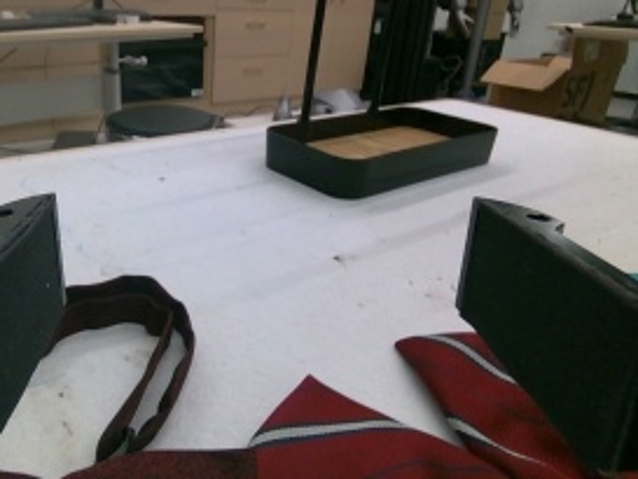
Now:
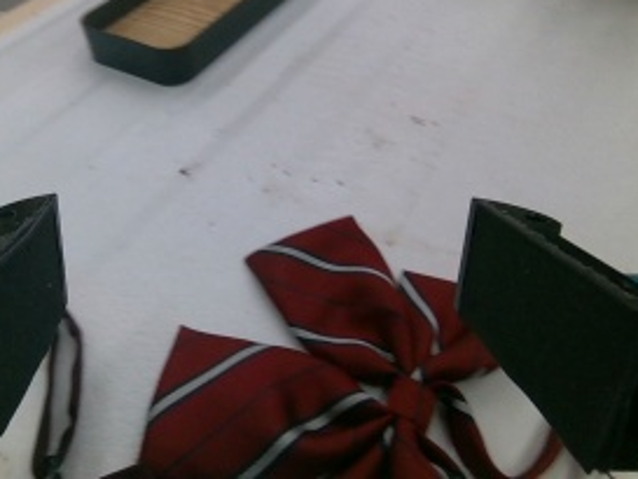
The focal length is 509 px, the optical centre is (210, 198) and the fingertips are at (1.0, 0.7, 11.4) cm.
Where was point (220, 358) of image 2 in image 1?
[347, 419]
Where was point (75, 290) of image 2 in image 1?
[200, 316]
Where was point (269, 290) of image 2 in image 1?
[425, 377]
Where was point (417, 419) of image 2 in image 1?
out of view
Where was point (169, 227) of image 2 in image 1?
[312, 295]
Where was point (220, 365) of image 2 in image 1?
[345, 425]
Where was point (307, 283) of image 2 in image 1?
[477, 382]
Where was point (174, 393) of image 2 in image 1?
[284, 430]
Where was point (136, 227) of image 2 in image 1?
[276, 286]
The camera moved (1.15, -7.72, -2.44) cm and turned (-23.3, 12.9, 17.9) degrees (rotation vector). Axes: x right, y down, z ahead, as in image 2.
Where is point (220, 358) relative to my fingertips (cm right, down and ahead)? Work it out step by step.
Match in image 1: (347, 419)
Lens distortion: small
Corrected for the turn = (347, 419) rotated by (23.3, -12.9, -17.9) degrees = (248, 169)
Shift in y = 169 - 358 = -189 px
Pixels from centre = 169 - 198 = -29 px
Depth = (focal length × move down - pixels from centre × move ahead) / shift = (509 × (-7.72) - (-29) × (-2.44)) / (-189) = (-3929.48 - 70.76) / (-189) = -4000.24 / (-189) = 21.2 cm
Right of the camera = (x - centre x) × depth / focal length = (220 - 210) × 21.2 / 509 = 0.4 cm
Down from the camera = (y - centre y) × depth / focal length = (358 - 198) × 21.2 / 509 = 6.7 cm
From the fingertips = (right, down, depth) - fingertips = (0.4, 6.7, 21.2) - (1.0, 0.7, 11.4) = (-0.6, 6.0, 9.8) cm
Would closing now pinch that exact spot? no
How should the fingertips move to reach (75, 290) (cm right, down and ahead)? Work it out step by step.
Match in image 1: (200, 316)
Lens distortion: small
Corrected for the turn = (200, 316) rotated by (23.3, -12.9, -17.9) degrees = (89, 125)
Shift in y = 125 - 290 = -165 px
Pixels from centre = 125 - 198 = -73 px
Depth = (focal length × move down - pixels from centre × move ahead) / shift = (509 × (-7.72) - (-73) × (-2.44)) / (-165) = (-3929.48 - 178.12) / (-165) = -4107.6 / (-165) = 24.9 cm
Right of the camera = (x - centre x) × depth / focal length = (75 - 210) × 24.9 / 509 = -6.6 cm
Down from the camera = (y - centre y) × depth / focal length = (290 - 198) × 24.9 / 509 = 4.5 cm
From the fingertips = (right, down, depth) - fingertips = (-6.6, 4.5, 24.9) - (1.0, 0.7, 11.4) = (-7.6, 3.8, 13.5) cm
Would closing now pinch that exact spot? no
